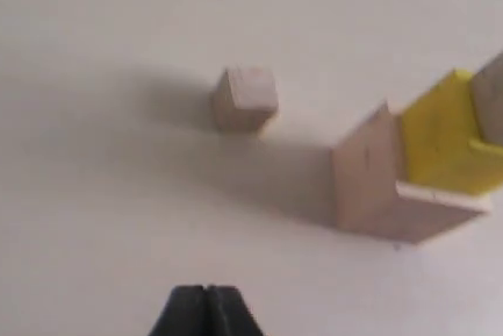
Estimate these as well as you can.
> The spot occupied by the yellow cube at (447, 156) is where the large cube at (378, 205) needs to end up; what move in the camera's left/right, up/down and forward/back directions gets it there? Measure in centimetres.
2.9 cm right, 3.3 cm up, 4.7 cm back
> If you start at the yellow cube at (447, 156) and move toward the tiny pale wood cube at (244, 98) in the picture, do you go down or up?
up
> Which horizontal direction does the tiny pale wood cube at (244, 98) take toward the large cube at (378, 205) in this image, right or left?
right
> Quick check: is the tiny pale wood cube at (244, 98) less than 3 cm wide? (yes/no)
no
